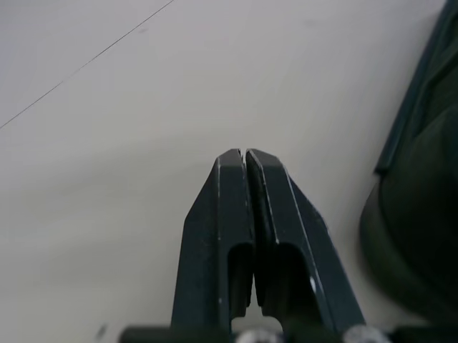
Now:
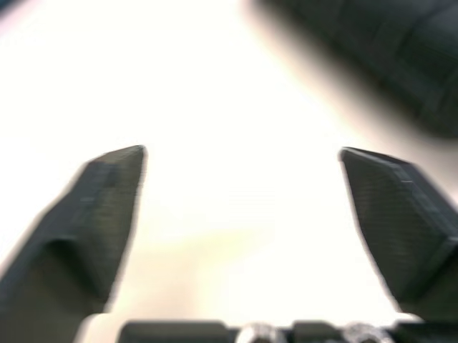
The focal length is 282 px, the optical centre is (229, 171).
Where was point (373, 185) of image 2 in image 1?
on the gripper
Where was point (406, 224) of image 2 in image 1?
on the gripper
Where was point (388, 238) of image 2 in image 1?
on the gripper
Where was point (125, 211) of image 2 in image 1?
on the gripper
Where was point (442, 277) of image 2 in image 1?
on the gripper
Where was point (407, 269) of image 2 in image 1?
on the gripper
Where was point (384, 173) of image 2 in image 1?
on the gripper
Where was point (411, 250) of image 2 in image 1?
on the gripper
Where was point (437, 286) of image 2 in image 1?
on the gripper
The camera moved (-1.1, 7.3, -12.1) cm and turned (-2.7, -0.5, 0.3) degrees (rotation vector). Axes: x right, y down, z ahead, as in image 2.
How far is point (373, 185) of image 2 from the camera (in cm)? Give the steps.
In image 1: it moves with the camera, so can't triangulate
Depth by eye ≈ 7.8 cm
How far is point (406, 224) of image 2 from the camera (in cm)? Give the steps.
In image 1: it moves with the camera, so can't triangulate
Depth by eye ≈ 6.4 cm
